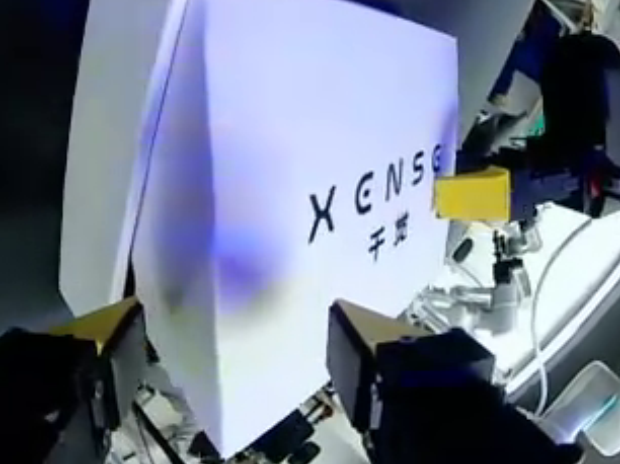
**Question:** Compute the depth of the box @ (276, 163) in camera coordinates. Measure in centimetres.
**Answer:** 10.8 centimetres

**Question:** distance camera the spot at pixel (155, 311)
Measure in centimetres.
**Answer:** 11.7 centimetres

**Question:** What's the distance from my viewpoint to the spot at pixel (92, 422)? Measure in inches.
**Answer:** 2.7 inches

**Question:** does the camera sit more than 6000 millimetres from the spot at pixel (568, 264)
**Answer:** no

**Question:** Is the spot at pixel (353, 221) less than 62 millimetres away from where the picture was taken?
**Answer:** no

